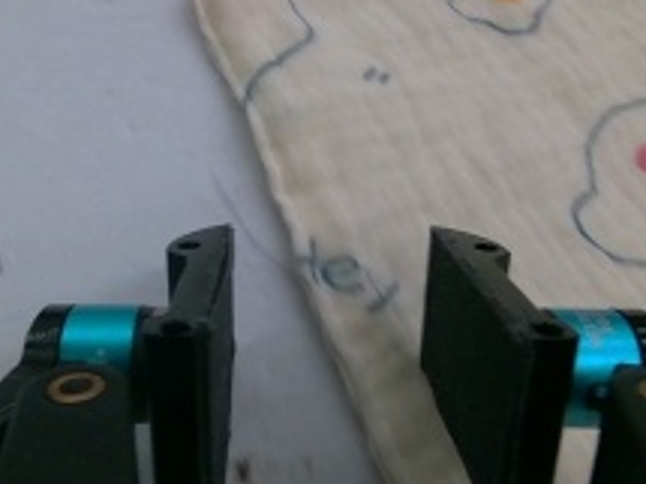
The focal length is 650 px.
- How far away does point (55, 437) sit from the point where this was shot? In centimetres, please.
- 5.9cm
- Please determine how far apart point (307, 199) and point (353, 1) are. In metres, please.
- 0.061m
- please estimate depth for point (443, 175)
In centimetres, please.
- 13.8cm
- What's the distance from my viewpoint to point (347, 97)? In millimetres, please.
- 145mm
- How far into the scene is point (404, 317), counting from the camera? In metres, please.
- 0.120m
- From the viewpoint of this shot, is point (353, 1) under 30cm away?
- yep
